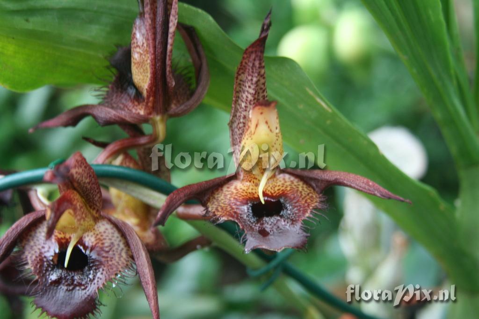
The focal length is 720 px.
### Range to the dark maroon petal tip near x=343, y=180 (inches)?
7.7 inches.

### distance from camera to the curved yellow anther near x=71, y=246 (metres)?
0.194 metres.

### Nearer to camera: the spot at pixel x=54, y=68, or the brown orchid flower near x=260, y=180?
The brown orchid flower near x=260, y=180.

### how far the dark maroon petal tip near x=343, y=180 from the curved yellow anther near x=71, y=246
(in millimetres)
76 millimetres.

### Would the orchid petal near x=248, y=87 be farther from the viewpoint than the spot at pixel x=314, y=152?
No.

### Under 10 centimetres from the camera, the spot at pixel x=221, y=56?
No.

